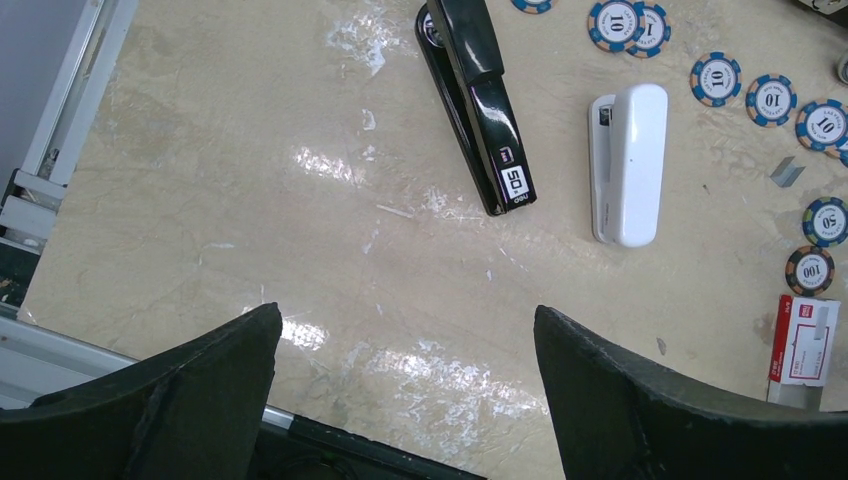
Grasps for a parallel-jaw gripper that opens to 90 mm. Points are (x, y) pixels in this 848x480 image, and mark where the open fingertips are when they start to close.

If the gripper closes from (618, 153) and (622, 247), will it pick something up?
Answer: No

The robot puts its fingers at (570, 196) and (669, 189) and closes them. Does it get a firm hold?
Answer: Yes

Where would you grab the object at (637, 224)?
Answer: [[578, 159], [665, 161]]

